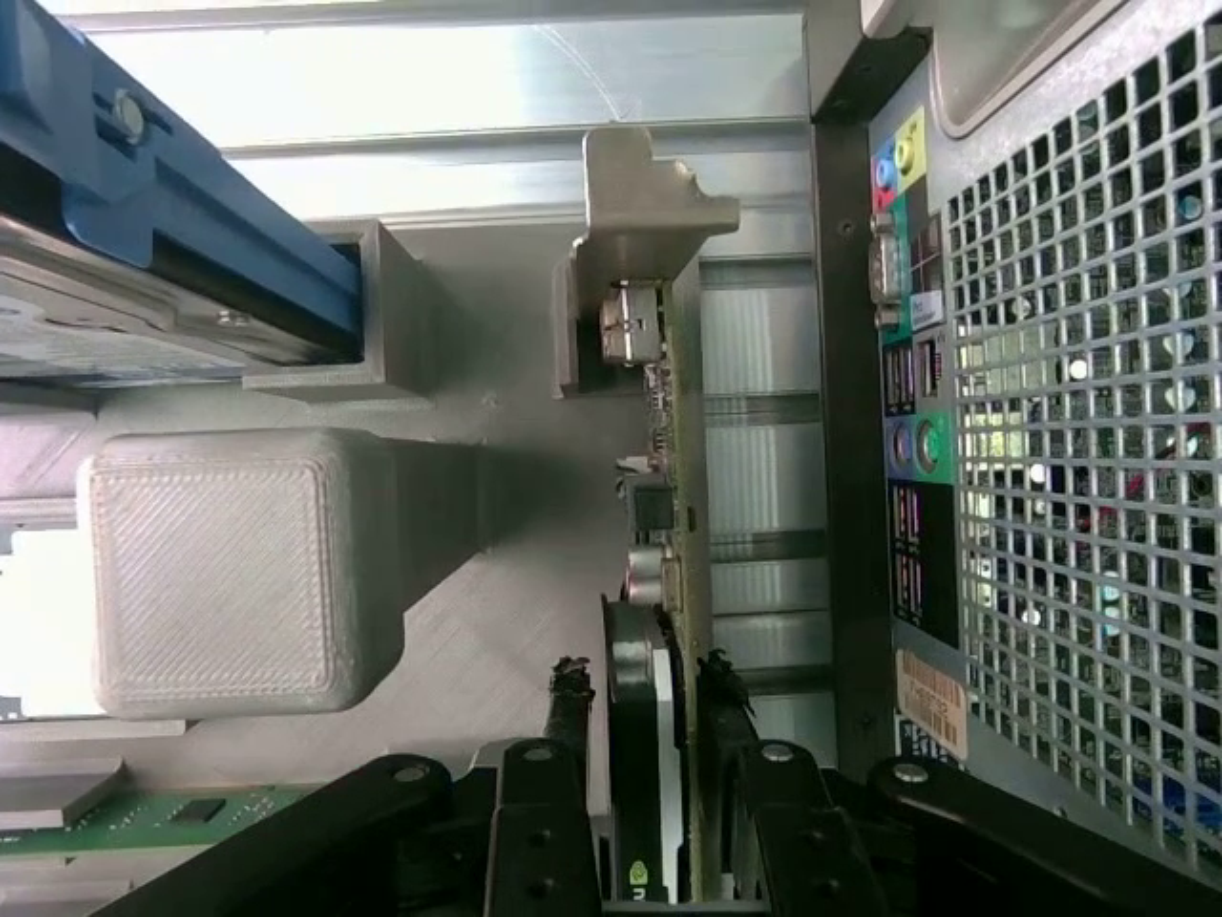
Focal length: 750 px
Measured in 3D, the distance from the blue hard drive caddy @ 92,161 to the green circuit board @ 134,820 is 18.4 cm.
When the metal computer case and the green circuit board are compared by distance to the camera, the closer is the metal computer case.
